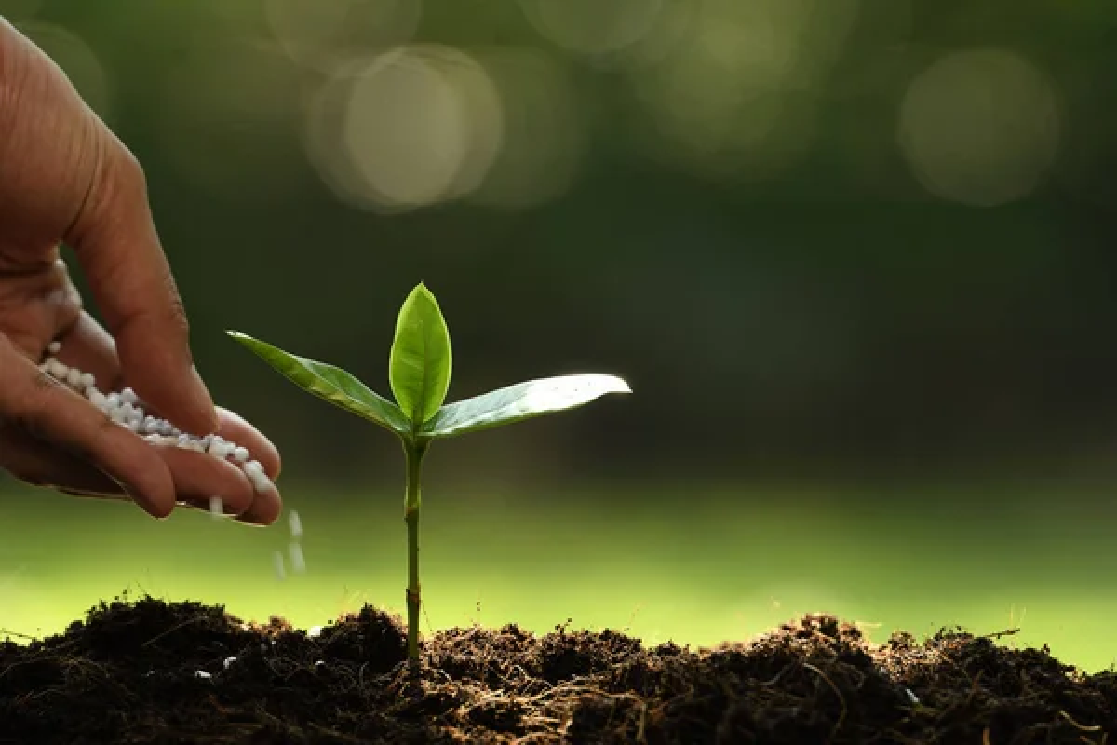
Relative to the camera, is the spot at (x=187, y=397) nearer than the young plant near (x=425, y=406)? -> no
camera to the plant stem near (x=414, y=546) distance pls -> 38.8 centimeters
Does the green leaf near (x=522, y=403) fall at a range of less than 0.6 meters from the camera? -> yes
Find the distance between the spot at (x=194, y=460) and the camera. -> 42.8 centimeters
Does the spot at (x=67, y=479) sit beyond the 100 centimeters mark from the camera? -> no
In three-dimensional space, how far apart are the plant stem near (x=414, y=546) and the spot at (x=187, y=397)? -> 10.3 centimeters
